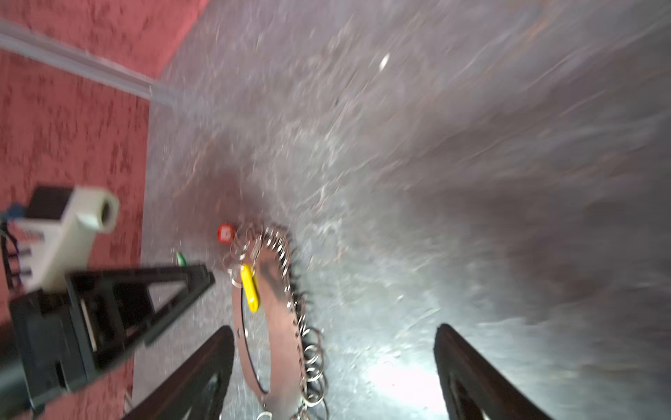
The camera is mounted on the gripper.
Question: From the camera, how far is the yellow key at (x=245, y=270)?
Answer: 26.4 centimeters

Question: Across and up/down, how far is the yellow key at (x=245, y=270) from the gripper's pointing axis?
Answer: 9.3 centimeters to the left, 9.3 centimeters down

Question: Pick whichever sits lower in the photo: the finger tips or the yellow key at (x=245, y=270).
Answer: the finger tips

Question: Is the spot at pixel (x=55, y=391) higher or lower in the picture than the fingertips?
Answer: lower

